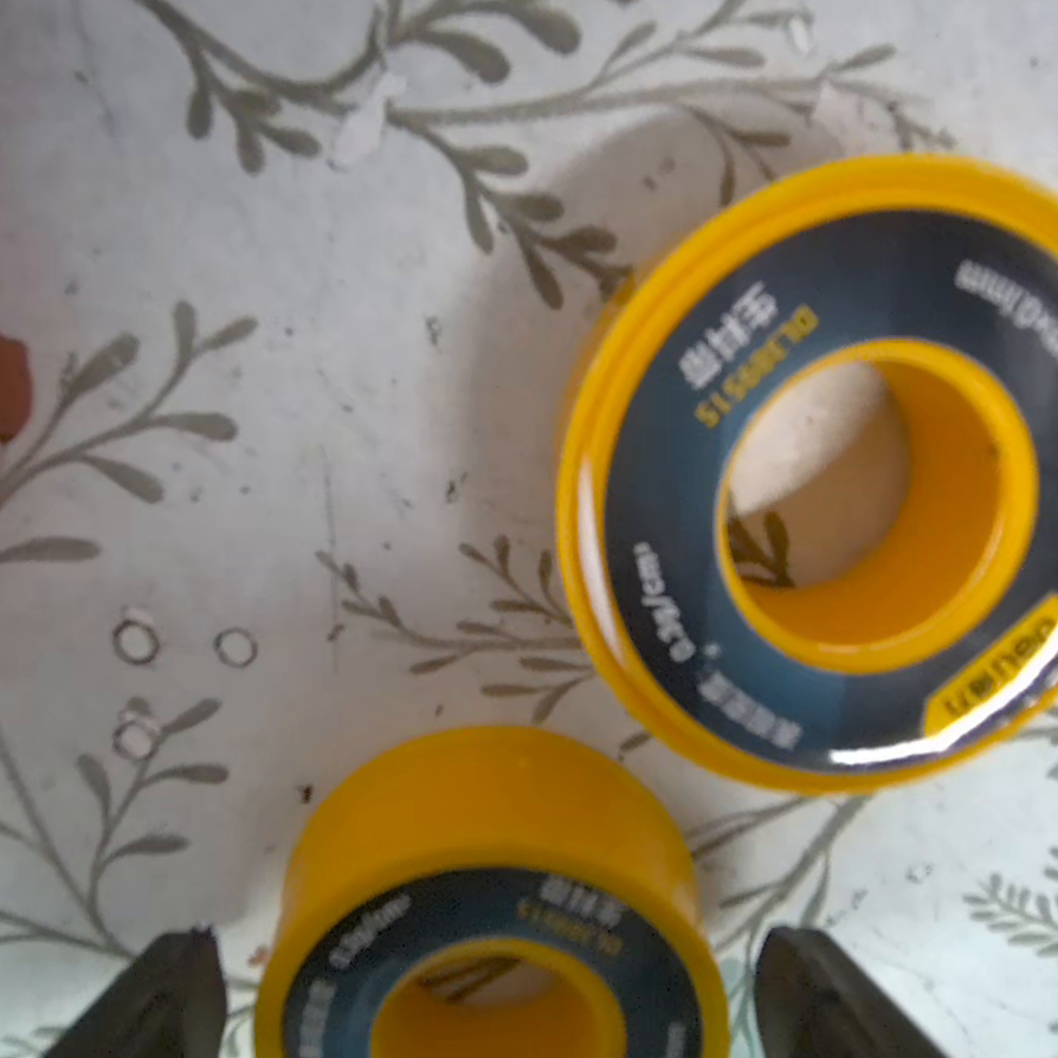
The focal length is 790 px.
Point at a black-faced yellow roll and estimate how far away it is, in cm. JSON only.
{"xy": [490, 995], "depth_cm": 10.4}
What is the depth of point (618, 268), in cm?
8.3
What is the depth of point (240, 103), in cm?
7.7
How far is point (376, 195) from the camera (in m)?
0.08
